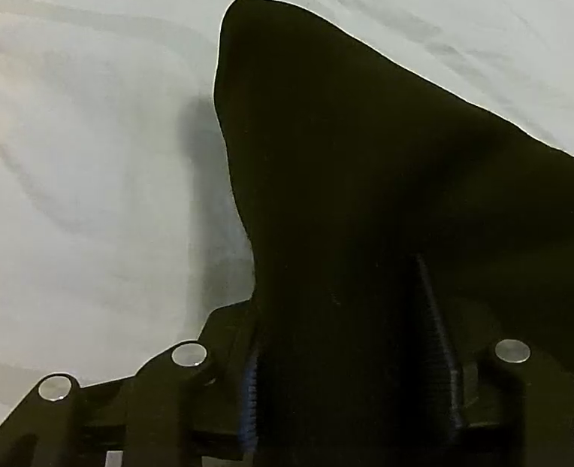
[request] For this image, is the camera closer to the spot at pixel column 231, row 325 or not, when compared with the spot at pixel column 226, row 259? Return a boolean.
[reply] True
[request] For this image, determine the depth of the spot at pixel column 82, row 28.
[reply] 14.8 centimetres.
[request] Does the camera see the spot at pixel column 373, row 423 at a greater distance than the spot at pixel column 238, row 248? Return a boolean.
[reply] False
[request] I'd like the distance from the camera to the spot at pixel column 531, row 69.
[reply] 20.5 centimetres.
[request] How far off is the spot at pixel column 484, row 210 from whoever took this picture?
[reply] 14.1 centimetres.
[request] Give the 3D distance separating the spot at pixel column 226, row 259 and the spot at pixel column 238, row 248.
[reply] 0.5 centimetres.
